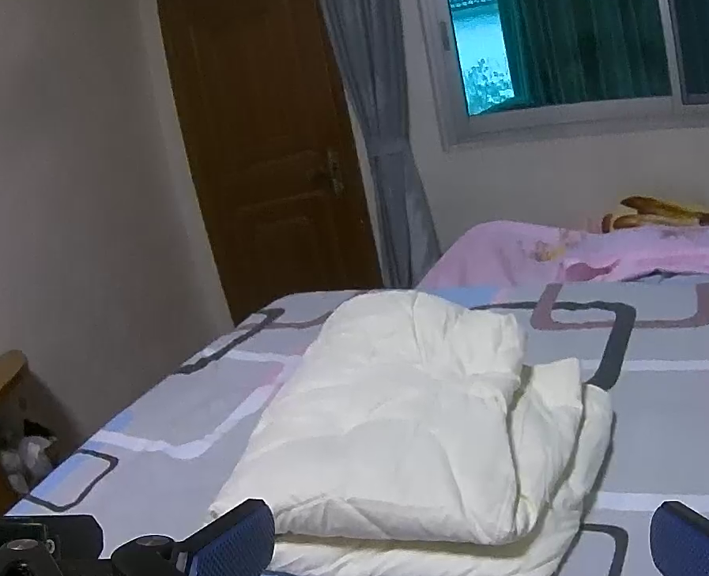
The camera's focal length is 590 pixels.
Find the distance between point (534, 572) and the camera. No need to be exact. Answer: Roughly 30 centimeters
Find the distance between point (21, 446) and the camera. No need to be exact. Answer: Roughly 160 centimeters
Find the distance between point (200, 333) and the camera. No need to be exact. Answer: Roughly 282 centimeters
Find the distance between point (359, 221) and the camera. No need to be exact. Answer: Roughly 235 centimeters
